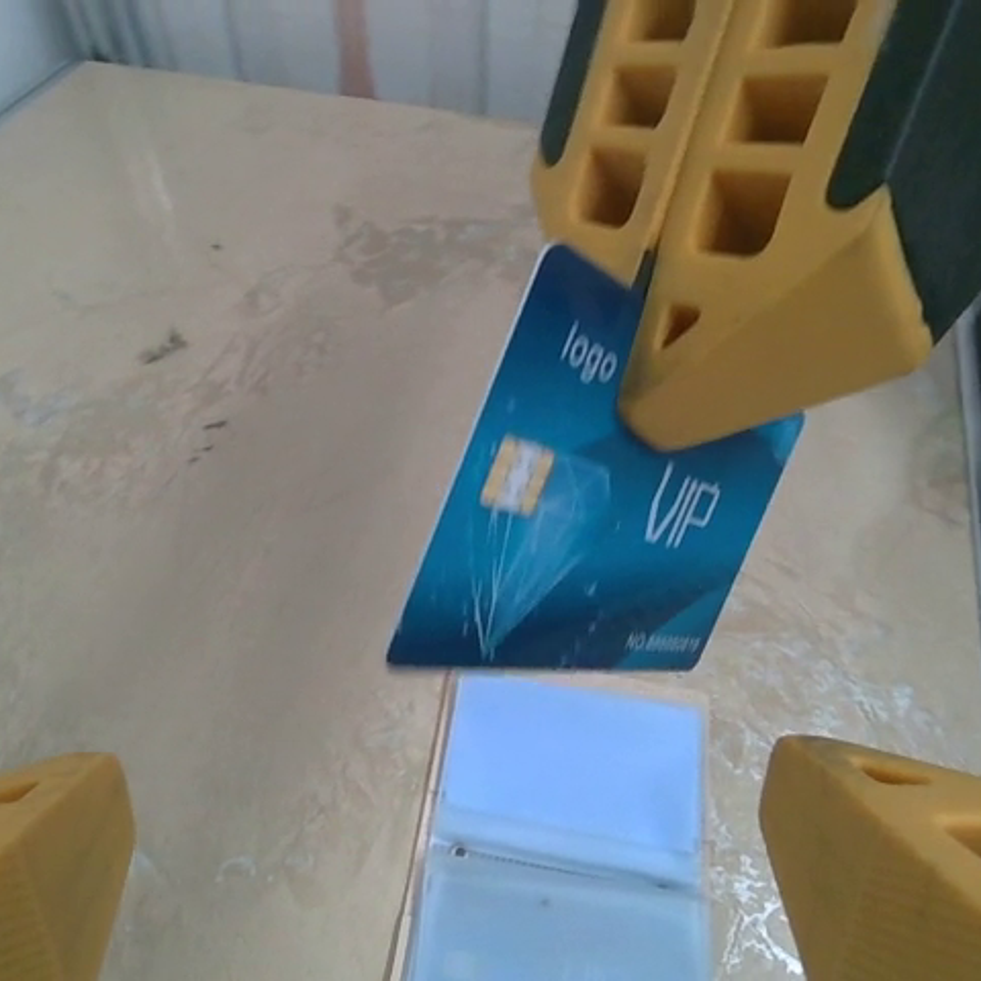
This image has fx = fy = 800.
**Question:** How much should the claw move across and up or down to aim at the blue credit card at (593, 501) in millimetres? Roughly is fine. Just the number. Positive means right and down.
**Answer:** 21, -22

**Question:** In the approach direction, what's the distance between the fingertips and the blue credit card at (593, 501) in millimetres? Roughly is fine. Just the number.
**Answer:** 29

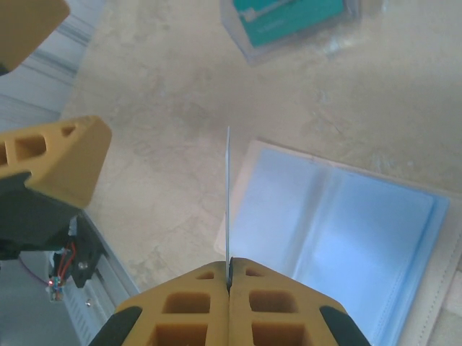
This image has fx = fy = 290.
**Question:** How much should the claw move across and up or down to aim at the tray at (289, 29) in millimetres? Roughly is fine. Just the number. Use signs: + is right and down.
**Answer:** 49, -72

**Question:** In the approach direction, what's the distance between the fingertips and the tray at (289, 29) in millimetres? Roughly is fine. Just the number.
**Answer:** 210

